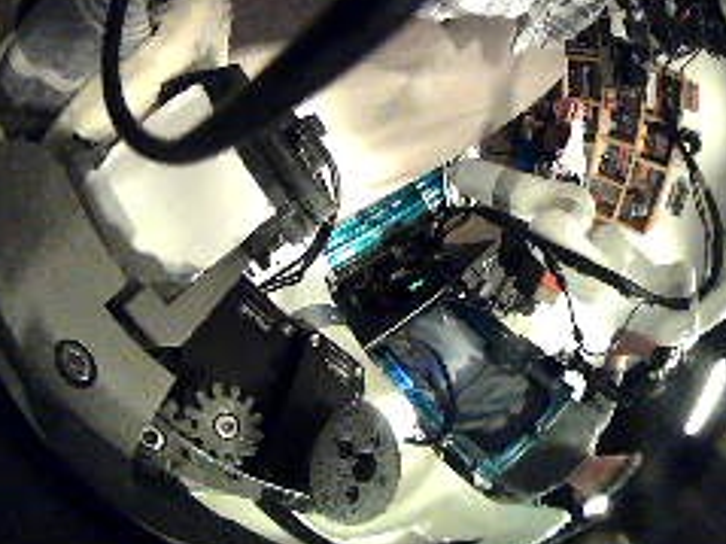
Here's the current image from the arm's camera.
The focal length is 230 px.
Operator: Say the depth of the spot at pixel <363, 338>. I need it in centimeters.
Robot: about 47.0 cm
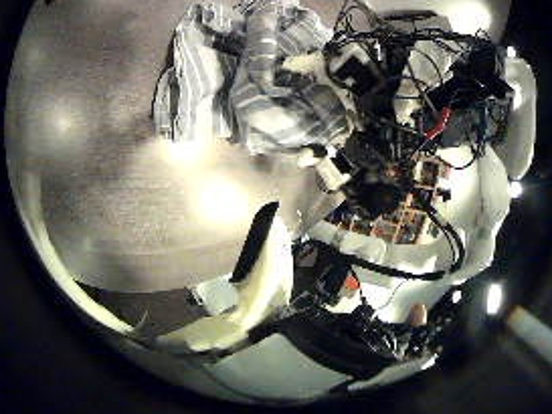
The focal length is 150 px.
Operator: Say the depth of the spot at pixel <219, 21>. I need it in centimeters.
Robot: about 6.7 cm
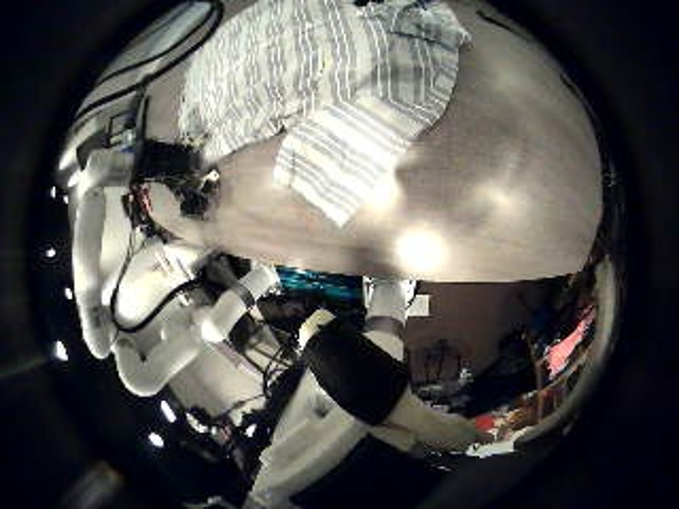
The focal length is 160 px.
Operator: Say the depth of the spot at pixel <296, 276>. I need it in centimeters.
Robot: about 55.9 cm
